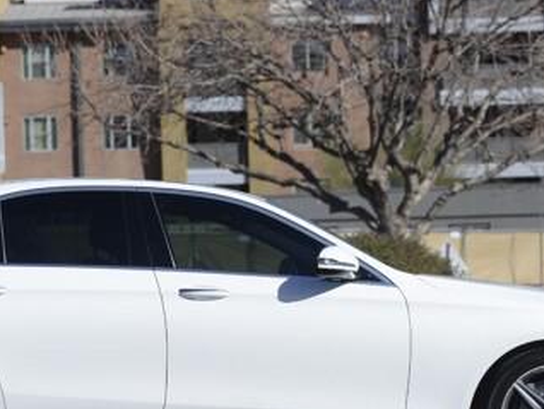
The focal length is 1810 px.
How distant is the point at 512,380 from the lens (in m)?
9.09

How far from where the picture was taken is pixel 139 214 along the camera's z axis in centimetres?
918

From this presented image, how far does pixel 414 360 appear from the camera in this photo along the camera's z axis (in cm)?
905

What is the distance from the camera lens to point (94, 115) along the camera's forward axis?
107 ft

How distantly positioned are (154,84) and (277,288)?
2395 cm

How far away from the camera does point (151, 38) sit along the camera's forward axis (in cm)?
3327

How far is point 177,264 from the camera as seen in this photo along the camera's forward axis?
906 centimetres

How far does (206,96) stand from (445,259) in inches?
245

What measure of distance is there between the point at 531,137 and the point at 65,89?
3319 cm

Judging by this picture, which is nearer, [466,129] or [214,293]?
[214,293]

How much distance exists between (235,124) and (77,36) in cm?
1655

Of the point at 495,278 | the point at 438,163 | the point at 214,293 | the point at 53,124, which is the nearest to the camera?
the point at 214,293

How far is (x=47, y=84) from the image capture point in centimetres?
6551

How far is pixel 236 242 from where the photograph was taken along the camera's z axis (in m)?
9.23

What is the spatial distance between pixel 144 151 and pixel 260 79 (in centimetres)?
735

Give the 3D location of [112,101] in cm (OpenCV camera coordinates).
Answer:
(-293, -188, 3316)

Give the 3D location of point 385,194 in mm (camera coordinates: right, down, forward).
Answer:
(2031, -185, 32567)

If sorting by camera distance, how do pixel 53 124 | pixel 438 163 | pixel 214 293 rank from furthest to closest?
1. pixel 53 124
2. pixel 438 163
3. pixel 214 293

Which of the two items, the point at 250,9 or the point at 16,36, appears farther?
the point at 16,36

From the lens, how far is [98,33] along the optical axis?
35.9 meters

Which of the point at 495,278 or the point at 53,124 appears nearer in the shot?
the point at 495,278

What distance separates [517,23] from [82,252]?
2391cm

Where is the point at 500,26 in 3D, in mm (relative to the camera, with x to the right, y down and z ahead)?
(3968, -3095, 31722)
